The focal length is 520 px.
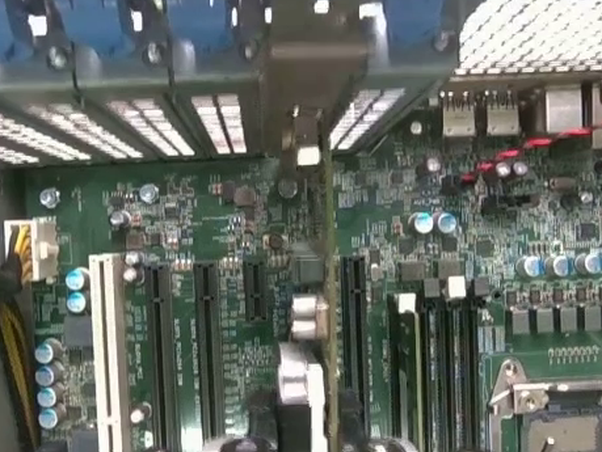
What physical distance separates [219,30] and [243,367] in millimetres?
152

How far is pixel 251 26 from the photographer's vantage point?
0.363 ft

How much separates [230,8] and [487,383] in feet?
0.624

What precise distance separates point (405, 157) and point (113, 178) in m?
0.125

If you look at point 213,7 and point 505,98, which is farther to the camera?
point 505,98

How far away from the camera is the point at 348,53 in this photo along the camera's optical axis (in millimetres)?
110

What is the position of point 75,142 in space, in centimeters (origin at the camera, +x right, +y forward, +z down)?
(-7.5, 17.0, -2.8)

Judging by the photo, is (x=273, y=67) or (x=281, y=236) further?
(x=281, y=236)

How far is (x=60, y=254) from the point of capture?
0.214 m

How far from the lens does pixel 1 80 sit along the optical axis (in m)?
0.107

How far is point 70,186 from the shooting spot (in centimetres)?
21.6

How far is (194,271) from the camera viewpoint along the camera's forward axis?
0.212 meters

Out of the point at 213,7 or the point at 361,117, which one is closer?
the point at 213,7

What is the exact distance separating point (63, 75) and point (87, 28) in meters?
0.015

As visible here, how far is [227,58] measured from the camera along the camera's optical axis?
0.366 feet

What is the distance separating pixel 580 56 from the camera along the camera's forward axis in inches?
7.01

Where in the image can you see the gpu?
(304,377)

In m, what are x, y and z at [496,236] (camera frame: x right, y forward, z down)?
(0.084, 0.228, 0.005)
